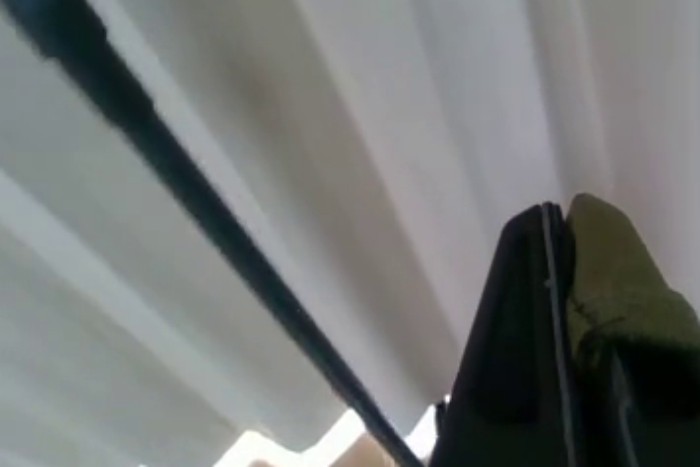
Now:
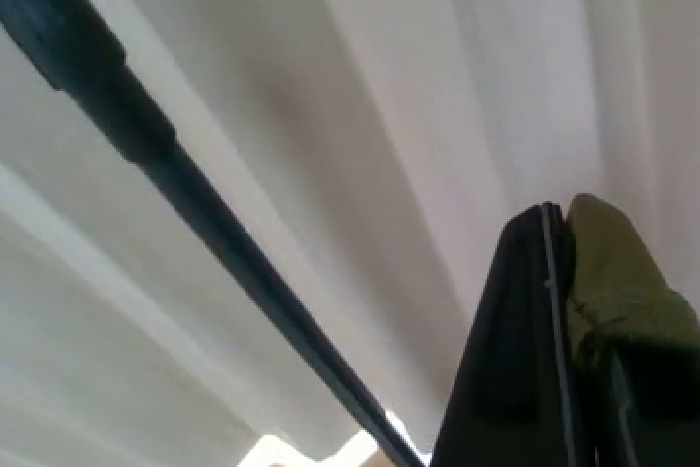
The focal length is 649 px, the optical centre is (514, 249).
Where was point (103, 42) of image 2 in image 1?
[86, 17]
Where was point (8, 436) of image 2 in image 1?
out of view
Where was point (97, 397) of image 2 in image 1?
[79, 390]
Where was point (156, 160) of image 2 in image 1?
[136, 127]
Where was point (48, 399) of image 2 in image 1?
[30, 393]
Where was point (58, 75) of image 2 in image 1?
[47, 43]
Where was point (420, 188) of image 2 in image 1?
[386, 173]
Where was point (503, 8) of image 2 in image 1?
out of view
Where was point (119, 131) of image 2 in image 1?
[102, 98]
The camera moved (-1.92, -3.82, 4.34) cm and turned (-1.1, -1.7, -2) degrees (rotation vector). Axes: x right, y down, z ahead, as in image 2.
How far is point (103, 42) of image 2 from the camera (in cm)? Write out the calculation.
In image 1: (86, 17)
Lens distortion: small
Corrected for the turn = (86, 17) rotated by (1.1, 1.7, 2) degrees = (119, -7)
Disparity in y = -7 - 42 = -49 px
Pixels from centre = -7 - 249 = -256 px
Depth = (focal length · move down - pixels from centre · move ahead) / disparity = (649 · (-3.82) - (-256) · 4.34) / (-49) = (-2479.18 - (-1111.04)) / (-49) = -1368.14 / (-49) = 27.9 cm
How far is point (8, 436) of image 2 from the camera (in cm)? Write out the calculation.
In image 1: out of view, so can't triangulate
Depth ≈ 87.7 cm
